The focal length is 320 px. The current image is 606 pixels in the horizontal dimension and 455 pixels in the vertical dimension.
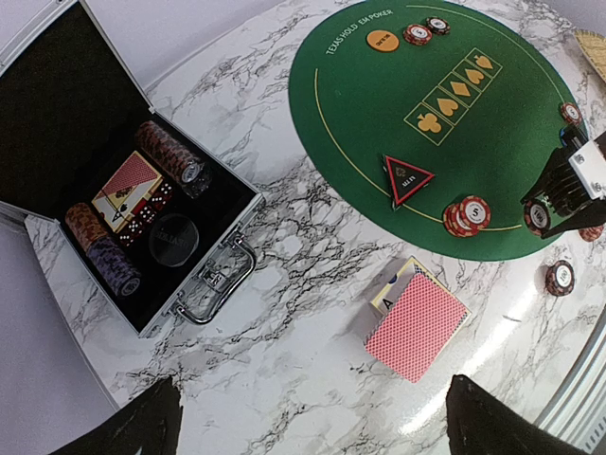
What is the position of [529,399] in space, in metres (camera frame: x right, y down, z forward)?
(0.261, 0.195, 0.281)

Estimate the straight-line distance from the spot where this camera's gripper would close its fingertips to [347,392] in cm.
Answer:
23.9

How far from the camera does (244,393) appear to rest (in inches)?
12.03

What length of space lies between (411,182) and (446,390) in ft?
0.766

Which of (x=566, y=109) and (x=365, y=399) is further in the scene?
(x=566, y=109)

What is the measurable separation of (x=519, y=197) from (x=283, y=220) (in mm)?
298

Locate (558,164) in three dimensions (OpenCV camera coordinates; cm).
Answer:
(18.2, -5.1, 18.0)

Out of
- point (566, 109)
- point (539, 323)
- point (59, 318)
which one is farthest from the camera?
point (566, 109)

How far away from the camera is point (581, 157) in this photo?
0.177m

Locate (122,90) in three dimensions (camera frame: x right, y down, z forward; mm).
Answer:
(-212, -163, 296)

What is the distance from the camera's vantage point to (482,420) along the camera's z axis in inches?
2.63

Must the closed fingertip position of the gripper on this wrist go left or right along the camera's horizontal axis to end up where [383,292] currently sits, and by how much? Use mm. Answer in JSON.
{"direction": "right", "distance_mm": 73}

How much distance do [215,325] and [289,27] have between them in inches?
17.86

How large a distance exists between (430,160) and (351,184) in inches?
4.09

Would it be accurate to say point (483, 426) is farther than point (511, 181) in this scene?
No

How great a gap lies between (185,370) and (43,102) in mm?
317

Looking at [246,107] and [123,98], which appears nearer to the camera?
[123,98]

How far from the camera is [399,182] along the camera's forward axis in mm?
346

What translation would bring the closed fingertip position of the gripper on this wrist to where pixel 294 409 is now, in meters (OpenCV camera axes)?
(-0.016, 0.129, 0.206)

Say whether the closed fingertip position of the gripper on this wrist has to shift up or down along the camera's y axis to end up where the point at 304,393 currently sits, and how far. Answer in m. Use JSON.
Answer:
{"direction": "down", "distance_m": 0.112}

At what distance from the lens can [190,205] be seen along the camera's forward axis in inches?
13.79

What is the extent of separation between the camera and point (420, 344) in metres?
0.276

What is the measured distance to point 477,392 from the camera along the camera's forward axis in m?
0.075

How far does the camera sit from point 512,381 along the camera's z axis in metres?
0.289

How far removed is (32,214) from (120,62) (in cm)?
21.1

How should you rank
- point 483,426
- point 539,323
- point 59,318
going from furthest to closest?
point 59,318
point 539,323
point 483,426

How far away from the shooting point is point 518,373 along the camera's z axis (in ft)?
0.954
